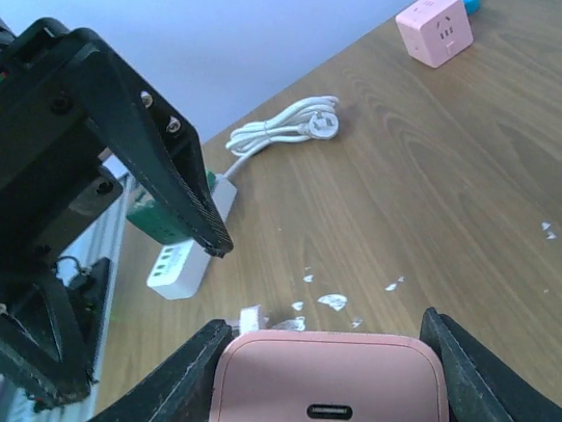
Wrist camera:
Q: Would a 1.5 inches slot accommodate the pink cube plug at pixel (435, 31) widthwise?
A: No
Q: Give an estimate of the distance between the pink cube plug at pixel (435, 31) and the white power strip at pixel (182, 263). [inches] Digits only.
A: 15.1
